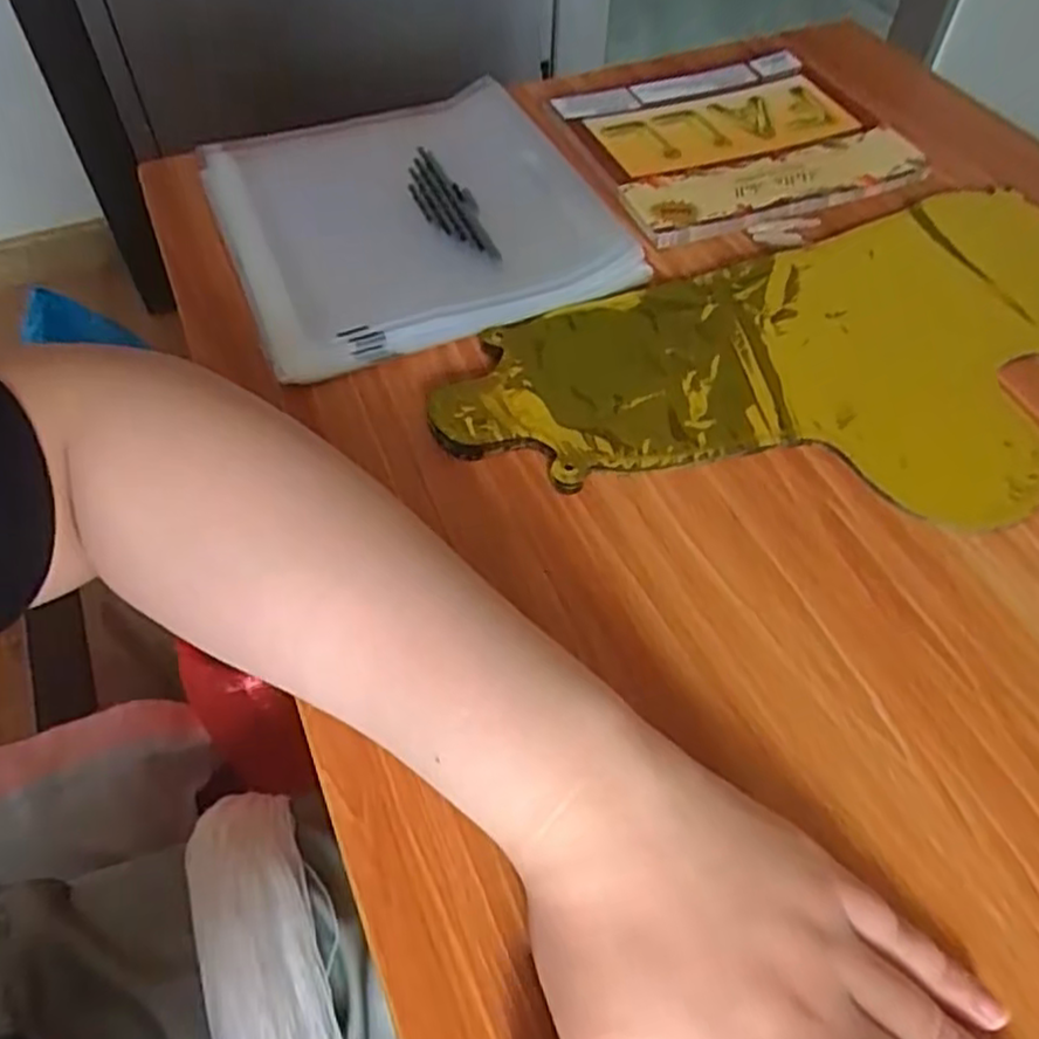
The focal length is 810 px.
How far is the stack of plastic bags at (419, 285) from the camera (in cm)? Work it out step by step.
Opposite edges: (263, 346), (635, 235)
Actual size ≈ 22.1 cm
Apparent size = sqrt((635 - 263)^2 + (346 - 235)^2) = 388 px
Depth = focal length * actual size / apparent size = 810 * 22.1 / 388 = 46.1 cm
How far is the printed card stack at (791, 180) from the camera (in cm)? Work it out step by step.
Opposite edges: (632, 219), (924, 153)
Actual size ≈ 18.0 cm
Apparent size = sqrt((924 - 632)^2 + (219 - 153)^2) = 299 px
Depth = focal length * actual size / apparent size = 810 * 18.0 / 299 = 48.8 cm
